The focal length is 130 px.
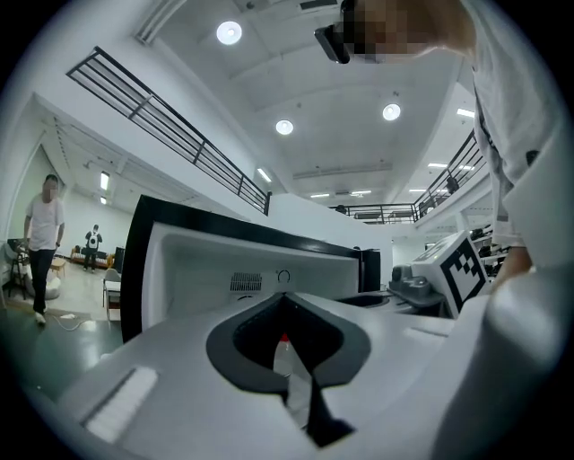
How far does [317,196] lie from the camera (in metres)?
8.461

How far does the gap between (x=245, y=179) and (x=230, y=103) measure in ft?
7.944

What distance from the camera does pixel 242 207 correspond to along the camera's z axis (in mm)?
3791

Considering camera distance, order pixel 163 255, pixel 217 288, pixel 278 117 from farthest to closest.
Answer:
1. pixel 278 117
2. pixel 217 288
3. pixel 163 255

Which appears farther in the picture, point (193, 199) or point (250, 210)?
point (250, 210)

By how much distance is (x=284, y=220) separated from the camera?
469.1cm

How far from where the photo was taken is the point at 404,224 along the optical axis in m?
4.277

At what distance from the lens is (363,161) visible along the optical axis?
551.1 cm

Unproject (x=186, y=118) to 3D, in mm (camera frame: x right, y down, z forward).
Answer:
(-2081, -2341, 2087)

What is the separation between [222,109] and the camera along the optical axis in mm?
2926

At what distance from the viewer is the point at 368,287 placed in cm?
27.8

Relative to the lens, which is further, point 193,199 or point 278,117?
point 278,117

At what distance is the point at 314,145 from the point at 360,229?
156.60 inches

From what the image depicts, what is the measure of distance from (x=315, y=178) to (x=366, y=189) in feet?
10.756

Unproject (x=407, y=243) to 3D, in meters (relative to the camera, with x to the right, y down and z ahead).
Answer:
(5.444, 0.745, 4.597)

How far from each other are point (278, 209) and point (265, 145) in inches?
104.54

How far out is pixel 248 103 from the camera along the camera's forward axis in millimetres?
3626

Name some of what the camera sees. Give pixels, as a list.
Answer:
- red cap (284, 337)
- person (43, 243)
